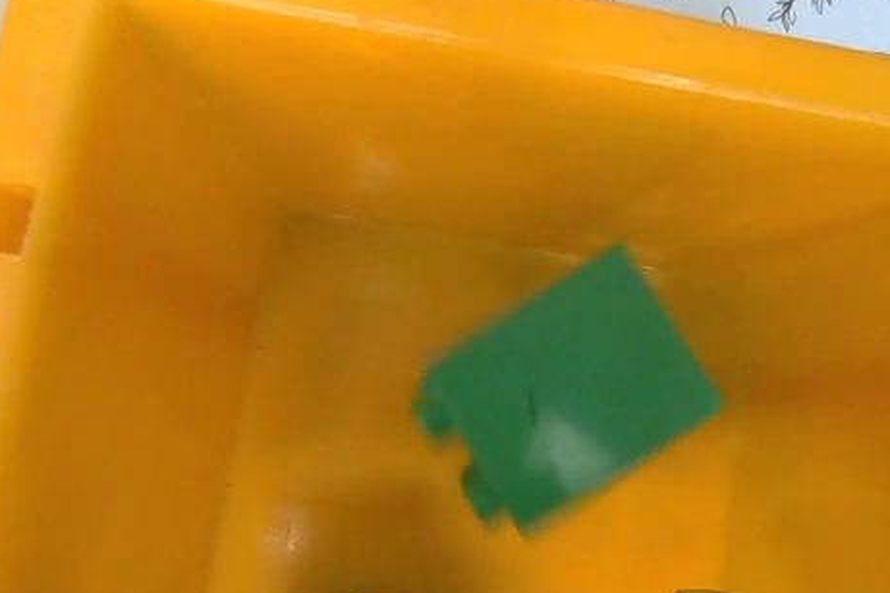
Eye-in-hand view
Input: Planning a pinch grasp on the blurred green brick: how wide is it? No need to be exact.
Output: 4 cm
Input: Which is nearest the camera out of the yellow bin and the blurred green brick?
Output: The yellow bin
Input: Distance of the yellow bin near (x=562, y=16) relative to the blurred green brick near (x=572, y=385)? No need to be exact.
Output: 5 cm
